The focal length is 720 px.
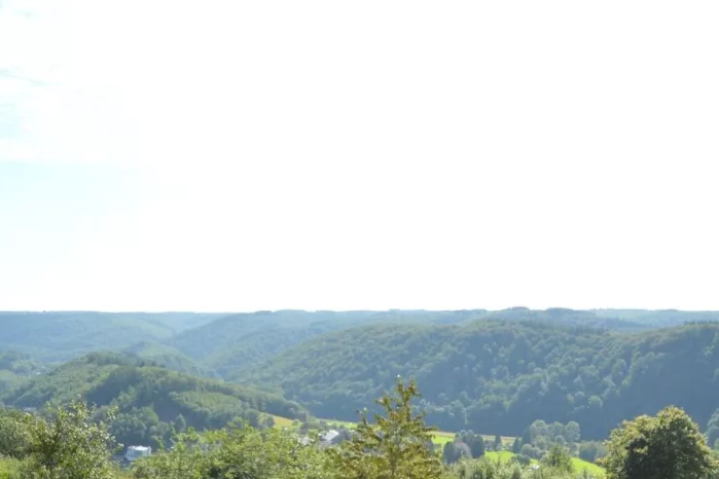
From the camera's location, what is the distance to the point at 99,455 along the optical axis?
15493 millimetres

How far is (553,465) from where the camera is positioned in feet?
171

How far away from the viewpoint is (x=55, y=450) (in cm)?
1509

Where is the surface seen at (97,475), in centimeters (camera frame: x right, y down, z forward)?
(-594, 539, 1529)

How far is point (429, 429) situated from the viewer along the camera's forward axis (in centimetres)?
1705

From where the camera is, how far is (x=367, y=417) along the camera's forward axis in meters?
18.2

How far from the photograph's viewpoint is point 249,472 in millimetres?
24249

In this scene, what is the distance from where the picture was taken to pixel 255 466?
24.4 metres

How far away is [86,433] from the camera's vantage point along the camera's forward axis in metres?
15.5

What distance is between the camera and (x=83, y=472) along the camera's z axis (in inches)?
593

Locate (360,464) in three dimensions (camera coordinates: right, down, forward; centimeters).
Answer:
(1, 537, 1628)
